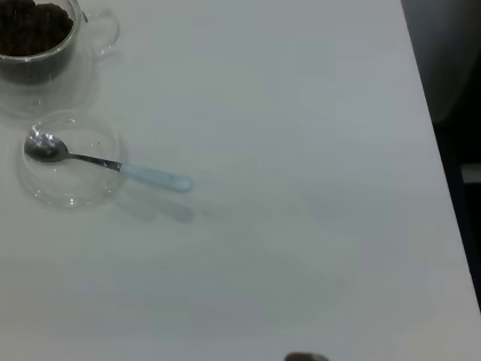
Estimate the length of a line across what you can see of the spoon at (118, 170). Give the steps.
Actual size ≈ 13.3 cm
Endpoints: (25, 141), (183, 191)
Size in the image = √((183 - 25)² + (191 - 141)²) = 166 px
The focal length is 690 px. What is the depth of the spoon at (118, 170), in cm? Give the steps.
Distance from the camera = focal length × actual size / size in the image = 690 × 13.3 / 166 = 55.3 cm
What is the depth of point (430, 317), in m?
0.50
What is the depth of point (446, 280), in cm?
51.7
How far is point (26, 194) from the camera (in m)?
0.53
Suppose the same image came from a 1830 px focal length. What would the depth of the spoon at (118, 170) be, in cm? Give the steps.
Distance from the camera = focal length × actual size / size in the image = 1830 × 13.3 / 166 = 146.6 cm
